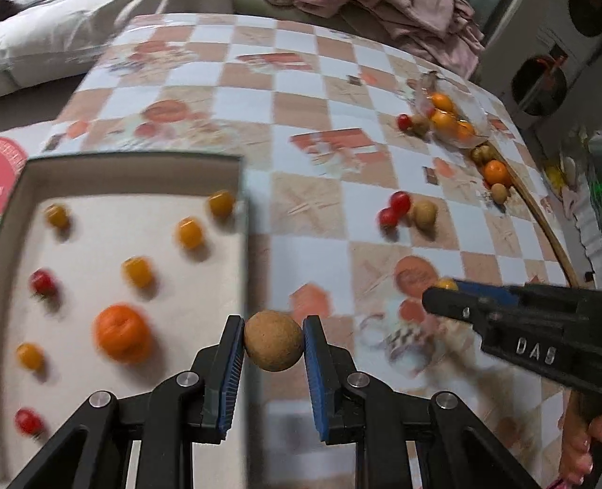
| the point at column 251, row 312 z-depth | 8 inches. |
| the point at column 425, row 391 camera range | 8 inches. |
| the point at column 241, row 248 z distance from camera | 7 inches. |
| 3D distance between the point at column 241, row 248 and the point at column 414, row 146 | 10 inches. |
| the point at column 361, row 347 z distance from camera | 8 inches. |
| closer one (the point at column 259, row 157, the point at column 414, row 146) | The point at column 259, row 157. |
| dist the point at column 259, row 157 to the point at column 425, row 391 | 10 inches. |
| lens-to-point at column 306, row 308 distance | 8 inches. |
